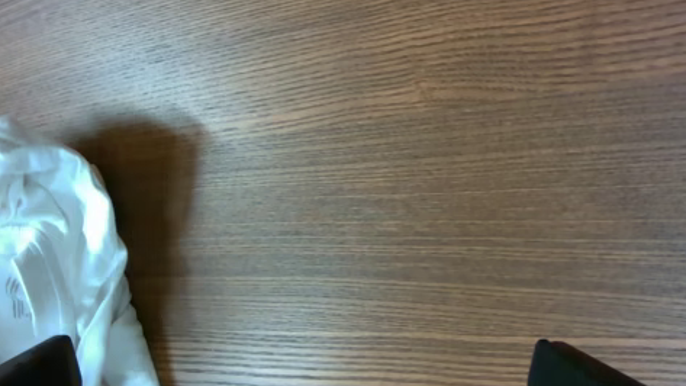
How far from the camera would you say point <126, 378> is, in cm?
30.3 centimeters
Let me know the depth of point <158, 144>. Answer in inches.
11.1 inches
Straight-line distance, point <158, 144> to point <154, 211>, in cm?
4.4 centimeters
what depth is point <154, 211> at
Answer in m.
0.294 meters
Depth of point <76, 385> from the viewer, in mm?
92 millimeters
